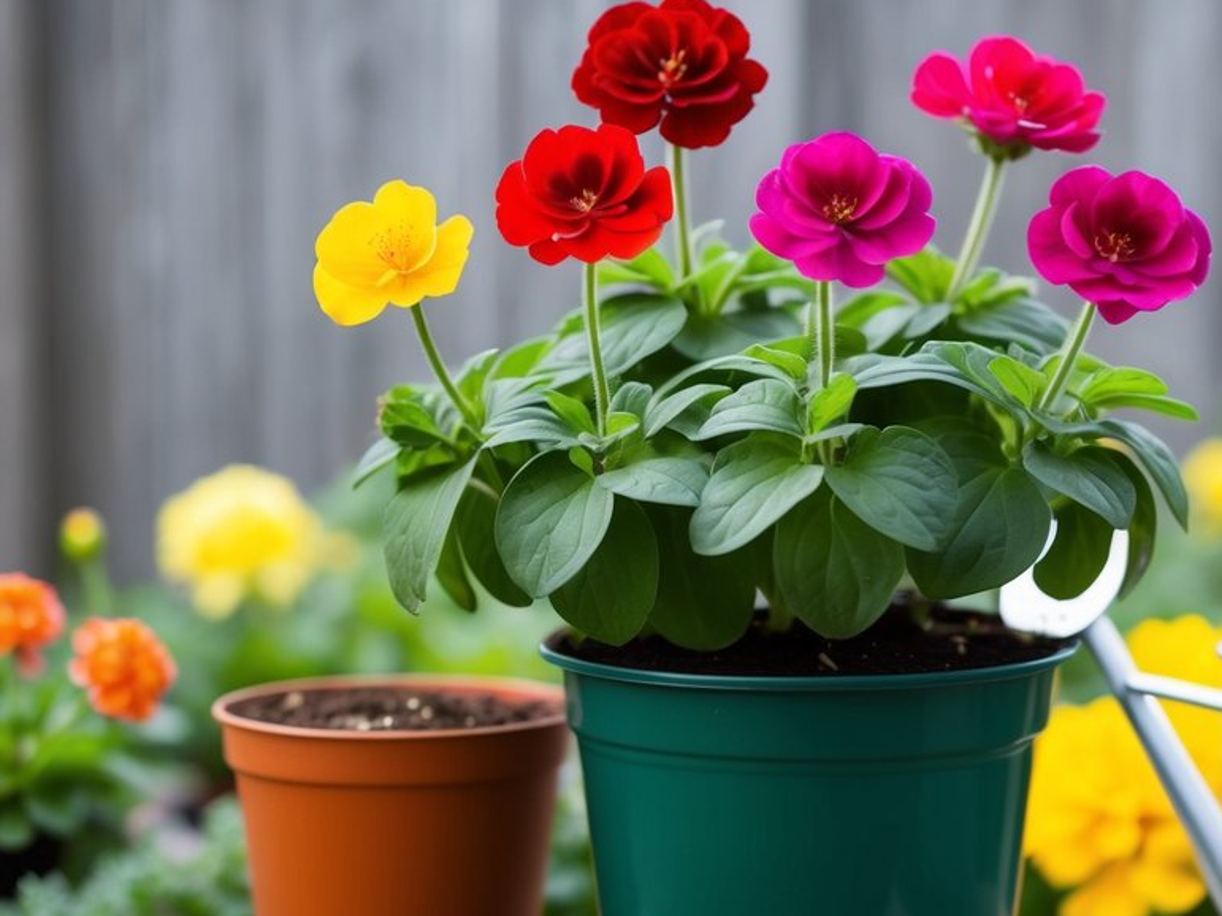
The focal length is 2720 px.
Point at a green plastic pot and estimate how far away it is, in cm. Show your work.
Location: (807, 859)
Opposite edges: (596, 856), (1019, 867)
Span in pixels = √((1019 - 596)² + (867 - 856)²) = 423 px
True span ≈ 13.6 cm
Depth = focal length · true span / span in pixels = 2720 · 13.6 / 423 = 87.5 cm
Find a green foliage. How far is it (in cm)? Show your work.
Location: (771, 450)
Opposite edges: (366, 473), (1192, 416)
Span in pixels = √((1192 - 366)² + (473 - 416)²) = 828 px
True span ≈ 25.8 cm
Depth = focal length · true span / span in pixels = 2720 · 25.8 / 828 = 84.8 cm
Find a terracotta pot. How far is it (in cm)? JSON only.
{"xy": [398, 853], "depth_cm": 95.1}
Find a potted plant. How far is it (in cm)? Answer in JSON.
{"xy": [782, 525], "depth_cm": 82.8}
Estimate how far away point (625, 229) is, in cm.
82.3
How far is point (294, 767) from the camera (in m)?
0.948
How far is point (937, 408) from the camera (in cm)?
88.8
